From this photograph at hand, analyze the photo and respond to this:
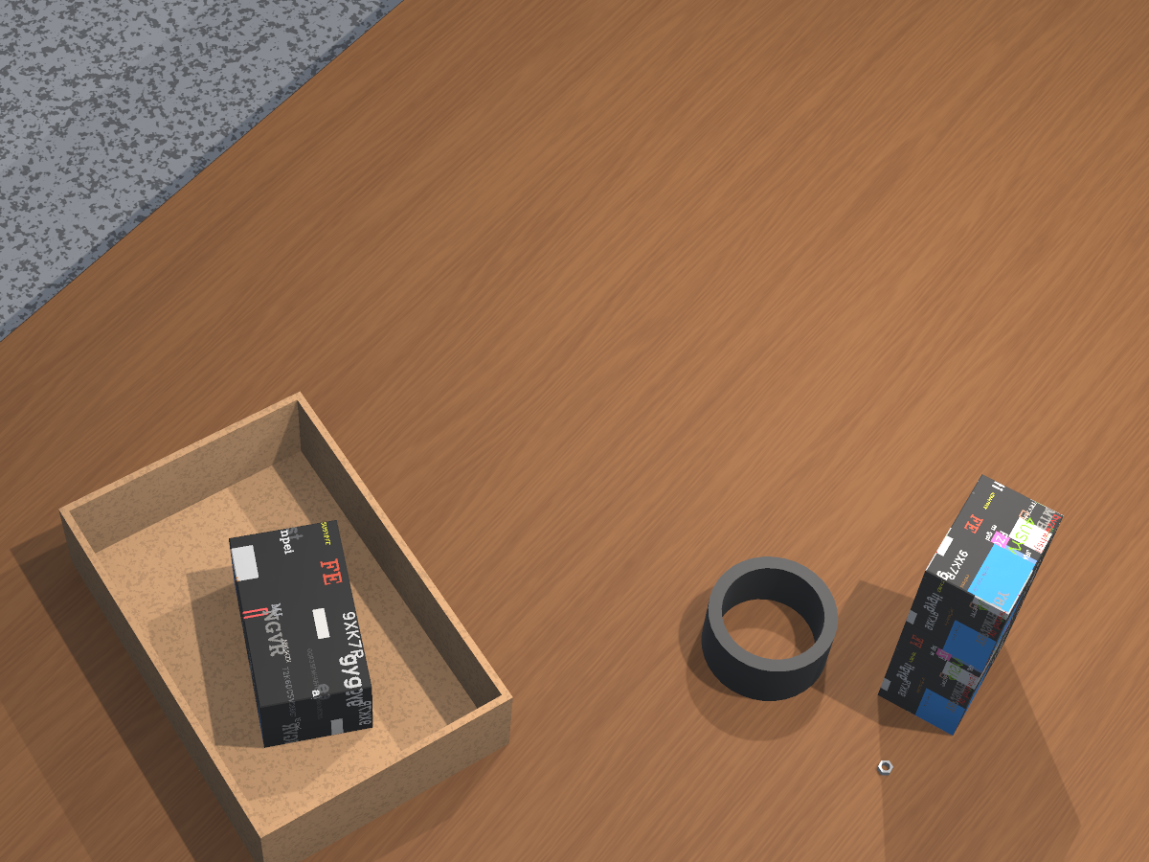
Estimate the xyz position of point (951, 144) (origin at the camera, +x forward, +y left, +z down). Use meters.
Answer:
(2.007, -0.329, -0.250)

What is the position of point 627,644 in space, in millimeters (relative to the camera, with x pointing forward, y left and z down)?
(1721, -40, 159)

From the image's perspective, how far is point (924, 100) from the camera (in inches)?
80.04

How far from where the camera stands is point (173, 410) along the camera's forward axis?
1.809 metres

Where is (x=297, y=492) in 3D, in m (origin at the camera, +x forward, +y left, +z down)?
(1.771, 0.213, 0.048)

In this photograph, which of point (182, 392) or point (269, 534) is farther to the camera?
point (182, 392)

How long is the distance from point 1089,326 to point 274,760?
76.4 centimetres

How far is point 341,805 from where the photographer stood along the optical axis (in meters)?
1.578

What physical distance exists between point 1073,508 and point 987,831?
291mm

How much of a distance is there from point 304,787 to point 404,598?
0.545ft

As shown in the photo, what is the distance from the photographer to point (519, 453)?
1.806 m

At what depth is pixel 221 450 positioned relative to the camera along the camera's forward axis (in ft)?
5.658

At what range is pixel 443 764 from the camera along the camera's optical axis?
1629 mm

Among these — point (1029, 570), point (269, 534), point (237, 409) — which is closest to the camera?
point (1029, 570)

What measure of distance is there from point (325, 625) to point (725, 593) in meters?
0.295

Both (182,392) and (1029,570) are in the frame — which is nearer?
(1029,570)

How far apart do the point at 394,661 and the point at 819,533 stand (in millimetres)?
346

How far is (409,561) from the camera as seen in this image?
1662mm

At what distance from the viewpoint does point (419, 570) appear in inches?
65.29

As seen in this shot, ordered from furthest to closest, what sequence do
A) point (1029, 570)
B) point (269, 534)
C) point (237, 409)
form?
point (237, 409), point (269, 534), point (1029, 570)

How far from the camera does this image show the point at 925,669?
5.403 feet

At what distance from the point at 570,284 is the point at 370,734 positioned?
1.435 feet
